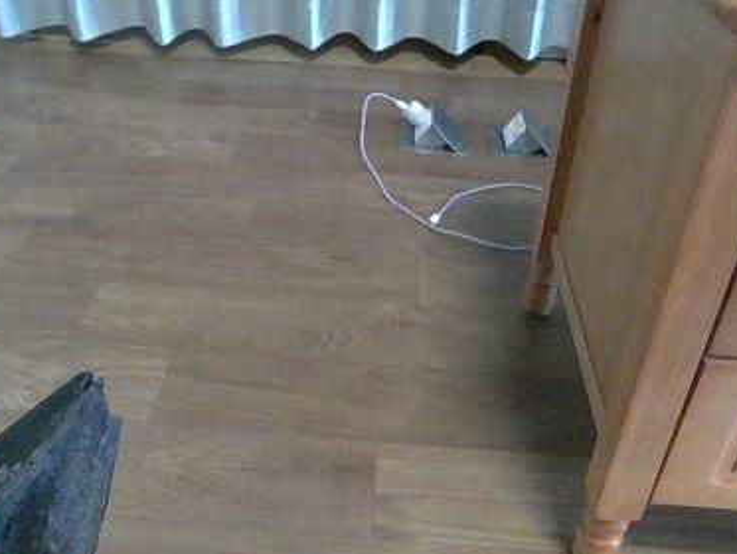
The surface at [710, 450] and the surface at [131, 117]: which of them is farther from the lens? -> the surface at [131, 117]
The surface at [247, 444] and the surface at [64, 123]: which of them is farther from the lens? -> the surface at [64, 123]
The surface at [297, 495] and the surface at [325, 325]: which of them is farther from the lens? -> the surface at [325, 325]
